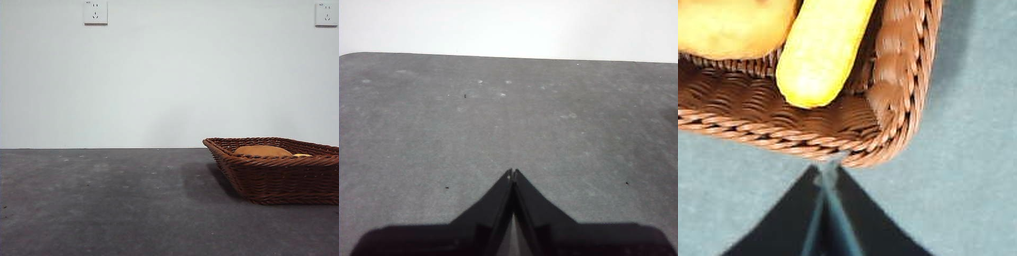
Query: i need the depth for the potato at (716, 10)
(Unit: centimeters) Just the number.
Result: 29.9
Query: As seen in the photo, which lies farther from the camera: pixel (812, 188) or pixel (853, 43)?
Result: pixel (853, 43)
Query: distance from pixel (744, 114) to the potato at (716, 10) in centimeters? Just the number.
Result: 6.0
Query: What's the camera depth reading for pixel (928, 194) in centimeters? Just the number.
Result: 36.7
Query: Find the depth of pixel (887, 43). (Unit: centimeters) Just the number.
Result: 33.4
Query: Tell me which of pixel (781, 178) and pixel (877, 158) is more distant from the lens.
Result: pixel (781, 178)
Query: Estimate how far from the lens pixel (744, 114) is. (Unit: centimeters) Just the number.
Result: 31.8
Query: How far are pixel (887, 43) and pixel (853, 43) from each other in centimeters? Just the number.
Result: 2.7
